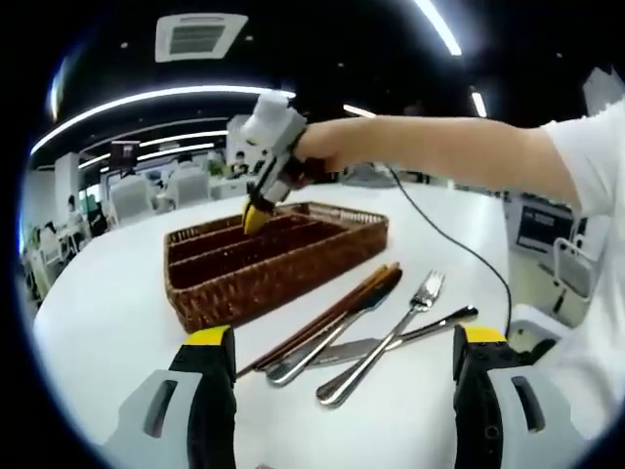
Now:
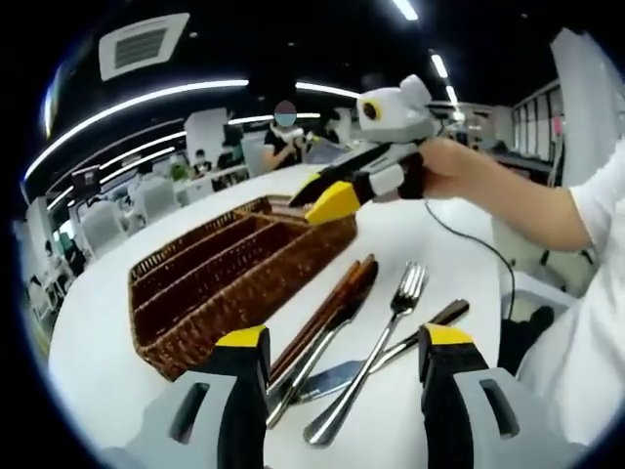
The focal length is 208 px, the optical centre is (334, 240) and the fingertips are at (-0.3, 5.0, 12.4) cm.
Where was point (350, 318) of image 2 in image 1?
[372, 306]
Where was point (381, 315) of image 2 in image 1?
[401, 308]
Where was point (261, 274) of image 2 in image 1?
[302, 255]
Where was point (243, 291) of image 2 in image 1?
[285, 265]
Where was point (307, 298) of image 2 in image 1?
[336, 286]
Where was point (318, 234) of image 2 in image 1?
[356, 238]
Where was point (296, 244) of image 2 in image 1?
[337, 239]
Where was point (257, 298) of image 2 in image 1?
[294, 275]
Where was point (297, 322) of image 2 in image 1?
[325, 303]
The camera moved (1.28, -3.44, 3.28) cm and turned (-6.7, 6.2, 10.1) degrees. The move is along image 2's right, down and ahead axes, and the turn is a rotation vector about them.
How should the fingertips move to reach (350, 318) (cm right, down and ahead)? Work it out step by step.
Match in image 1: (372, 306)
Lens distortion: small
Corrected for the turn = (372, 306) rotated by (6.7, -6.2, -10.1) degrees = (357, 274)
Parallax in y = 274 − 318 = -44 px
Pixels from centre = 274 − 240 = 34 px
Depth = (focal length × move down − pixels from centre × move ahead) ÷ parallax = (208 × (-3.44) − 34 × 3.28) ÷ (-44) = (-715.52 − 111.52) ÷ (-44) = -827.04 ÷ (-44) = 18.8 cm
Right of the camera ≈ 1.5 cm
Down from the camera ≈ 7.4 cm
From the fingertips = (right, down, depth) − fingertips = (1.5, 7.4, 18.8) − (-0.3, 5.0, 12.4) = (1.8, 2.4, 6.4) cm
Between the fingers? no
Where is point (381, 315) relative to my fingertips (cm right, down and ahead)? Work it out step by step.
Match in image 1: (401, 308)
Lens distortion: small
Corrected for the turn = (401, 308) rotated by (6.7, -6.2, -10.1) degrees = (384, 270)
Parallax in y = 270 − 315 = -45 px
Pixels from centre = 270 − 240 = 30 px
Depth = (focal length × move down − pixels from centre × move ahead) ÷ parallax = (208 × (-3.44) − 30 × 3.28) ÷ (-45) = (-715.52 − 98.4) ÷ (-45) = -813.92 ÷ (-45) = 18.1 cm
Right of the camera ≈ 4.4 cm
Down from the camera ≈ 7.0 cm
From the fingertips = (right, down, depth) − fingertips = (4.4, 7.0, 18.1) − (-0.3, 5.0, 12.4) = (4.7, 2.0, 5.7) cm
Between the fingers? no
